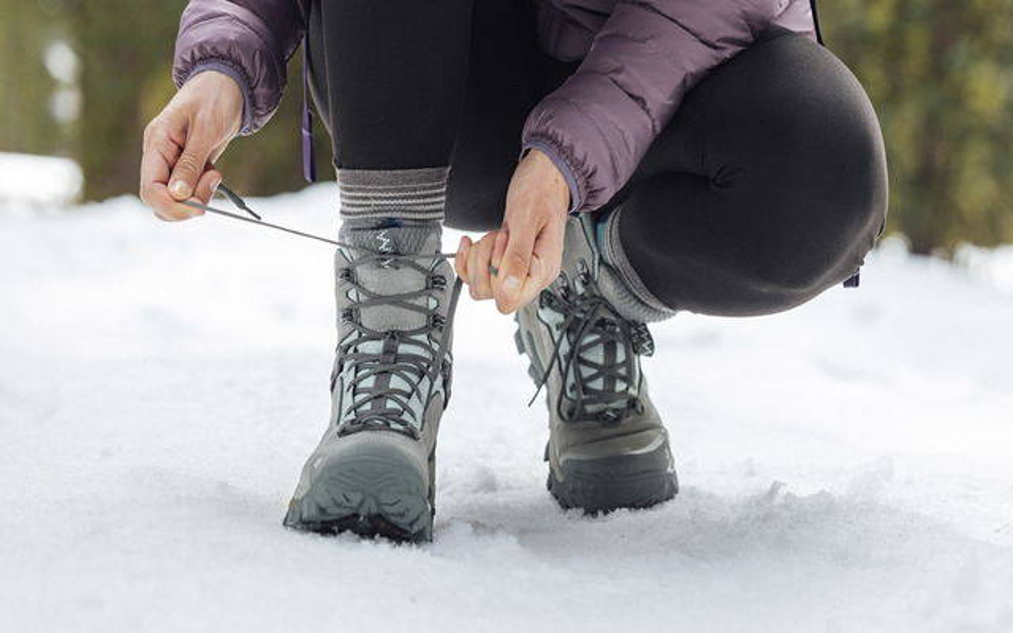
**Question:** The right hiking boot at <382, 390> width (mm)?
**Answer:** Around 85 millimeters across.

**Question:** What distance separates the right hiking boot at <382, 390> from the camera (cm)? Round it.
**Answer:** It's roughly 116 centimeters from the lens.

